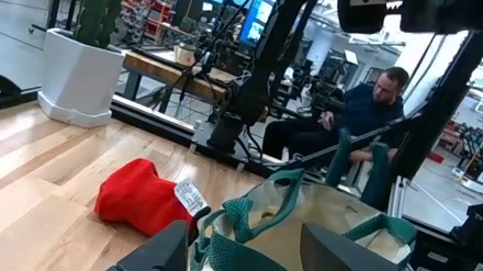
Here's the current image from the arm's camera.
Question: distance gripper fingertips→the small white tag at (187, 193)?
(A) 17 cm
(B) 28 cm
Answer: (B) 28 cm

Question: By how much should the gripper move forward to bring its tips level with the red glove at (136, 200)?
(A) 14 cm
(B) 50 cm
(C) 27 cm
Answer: (C) 27 cm

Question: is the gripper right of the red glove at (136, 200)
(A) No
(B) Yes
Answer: (B) Yes

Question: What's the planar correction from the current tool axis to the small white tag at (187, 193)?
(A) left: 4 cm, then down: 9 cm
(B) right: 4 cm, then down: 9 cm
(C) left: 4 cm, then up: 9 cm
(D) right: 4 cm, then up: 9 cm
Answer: (A) left: 4 cm, then down: 9 cm

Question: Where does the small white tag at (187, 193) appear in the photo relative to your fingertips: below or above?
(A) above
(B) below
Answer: (A) above

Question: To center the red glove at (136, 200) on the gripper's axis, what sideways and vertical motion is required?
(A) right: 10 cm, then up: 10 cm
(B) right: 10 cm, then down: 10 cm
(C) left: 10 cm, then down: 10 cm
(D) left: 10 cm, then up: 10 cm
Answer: (C) left: 10 cm, then down: 10 cm

